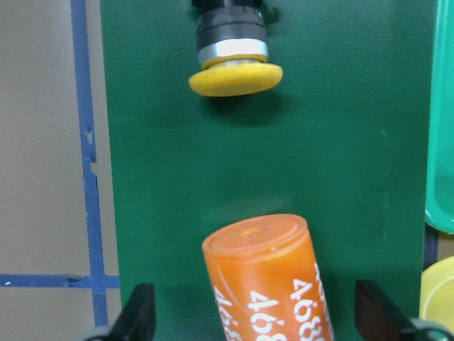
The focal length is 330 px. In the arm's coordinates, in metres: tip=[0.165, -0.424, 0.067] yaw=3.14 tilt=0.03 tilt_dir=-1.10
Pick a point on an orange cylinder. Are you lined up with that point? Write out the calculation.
Orange cylinder: at (262, 268)
Spot straight below the gripper: (252, 289)
Error right in the picture ≈ 0.002 m
Error up in the picture ≈ 0.024 m
Picture right, in the arm's axes = (cos(yaw), sin(yaw)) = (cos(3.14), sin(3.14)) = (-1.000, 0.002)
Picture up, in the arm's axes = (-sin(yaw), cos(yaw)) = (-0.002, -1.000)
Move = error right * picture right + error up * picture up = 0.002 * (-1.000, 0.002) + 0.024 * (-0.002, -1.000) = (-0.002, -0.024) m
Goal = tip + move = (0.165, -0.424) + (-0.002, -0.024) = (0.163, -0.448) m
Distance to move = sqrt((-0.002)^2 + (-0.024)^2) = 0.024 m
Lined up (within 0.02 m)? 0.024 >= 0.02, so no
